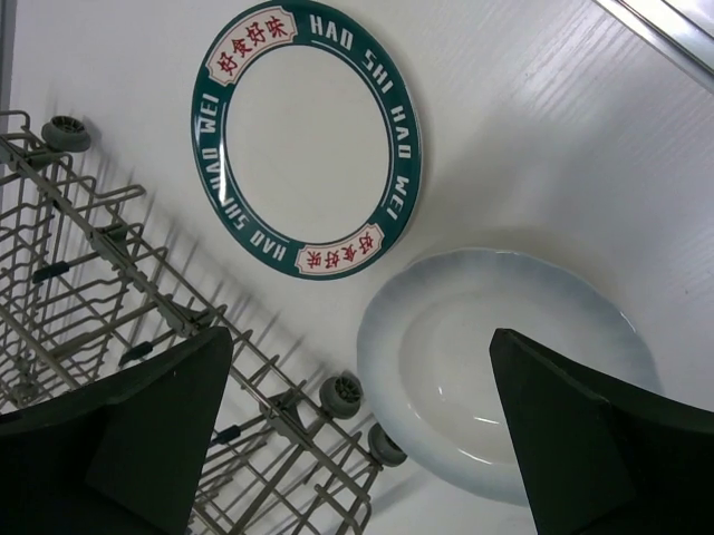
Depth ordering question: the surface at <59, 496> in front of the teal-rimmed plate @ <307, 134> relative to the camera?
yes

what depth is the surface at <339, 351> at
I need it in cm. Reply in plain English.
Relative to the camera, the surface at <339, 351> sits at a depth of 35.7 cm.

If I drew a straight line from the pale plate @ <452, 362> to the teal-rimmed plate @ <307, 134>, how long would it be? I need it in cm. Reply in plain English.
As the crow flies, the pale plate @ <452, 362> to the teal-rimmed plate @ <307, 134> is 18.8 cm.

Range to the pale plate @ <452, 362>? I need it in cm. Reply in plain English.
The z-distance from the camera to the pale plate @ <452, 362> is 31.1 cm.

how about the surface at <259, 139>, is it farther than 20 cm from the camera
yes

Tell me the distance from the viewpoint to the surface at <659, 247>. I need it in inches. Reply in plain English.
In camera coordinates, the surface at <659, 247> has a depth of 9.1 in.

